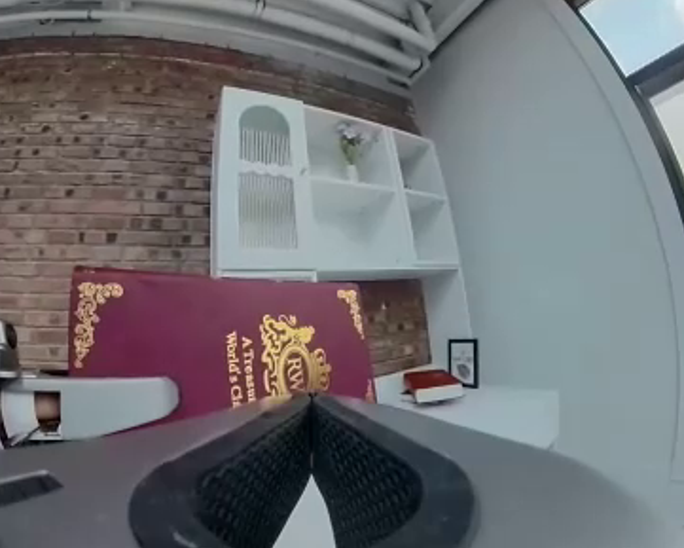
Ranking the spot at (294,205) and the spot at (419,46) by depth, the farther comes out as the spot at (419,46).
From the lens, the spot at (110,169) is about eighty-six centimetres away.
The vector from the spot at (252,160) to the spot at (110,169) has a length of sixty-two centimetres.
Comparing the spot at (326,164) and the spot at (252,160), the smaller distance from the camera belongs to the spot at (252,160).
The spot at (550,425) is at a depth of sixty-eight centimetres.
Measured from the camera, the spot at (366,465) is eight centimetres away.
